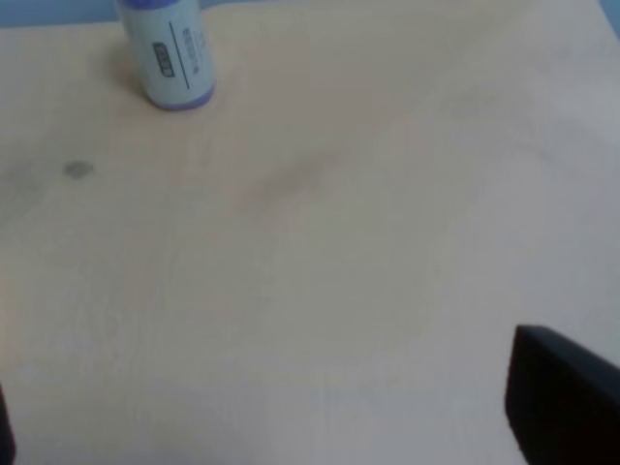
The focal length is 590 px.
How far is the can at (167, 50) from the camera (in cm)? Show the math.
Actual span: about 6.2 cm
Edges: (135, 58), (206, 42)
Span in the image = sqrt((206 - 135)^2 + (58 - 42)^2) = 73 px
Depth = focal length * actual span / span in the image = 590 * 6.2 / 73 = 50.1 cm
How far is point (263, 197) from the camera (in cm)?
47.7
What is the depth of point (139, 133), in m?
0.53
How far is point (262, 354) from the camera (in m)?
0.40
